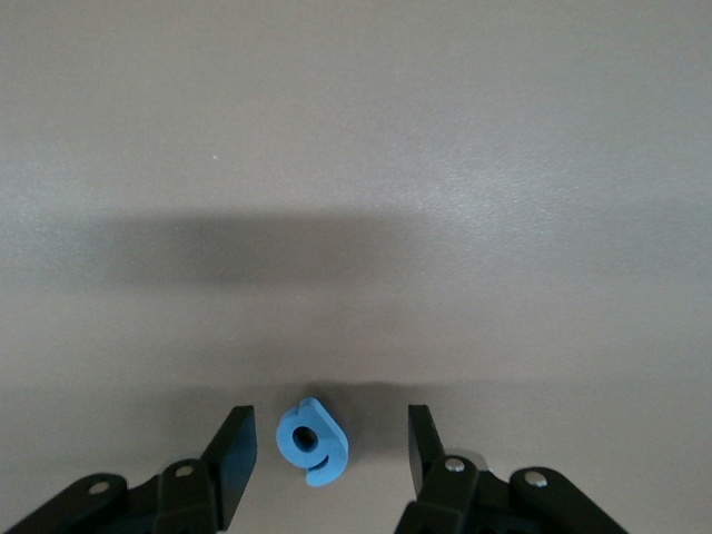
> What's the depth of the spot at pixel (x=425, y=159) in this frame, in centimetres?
16.9 centimetres.
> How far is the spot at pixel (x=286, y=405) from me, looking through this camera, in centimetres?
18.0 centimetres.
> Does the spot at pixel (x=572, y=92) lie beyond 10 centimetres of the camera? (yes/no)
Yes.
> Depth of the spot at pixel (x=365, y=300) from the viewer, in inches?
6.9 inches.
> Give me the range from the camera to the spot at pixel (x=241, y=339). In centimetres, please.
17.7 centimetres.
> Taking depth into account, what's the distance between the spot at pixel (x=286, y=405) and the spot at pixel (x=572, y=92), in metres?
0.169 metres.
